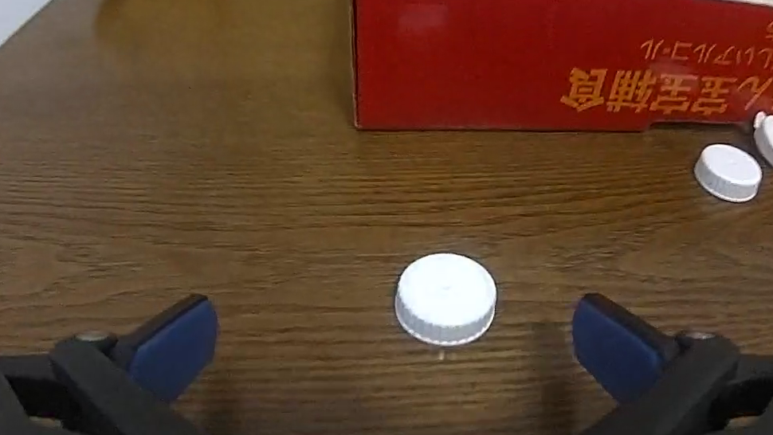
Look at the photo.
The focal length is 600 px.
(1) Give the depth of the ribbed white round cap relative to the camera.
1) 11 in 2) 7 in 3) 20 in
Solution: 2
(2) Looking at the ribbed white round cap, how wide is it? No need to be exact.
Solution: 1 in
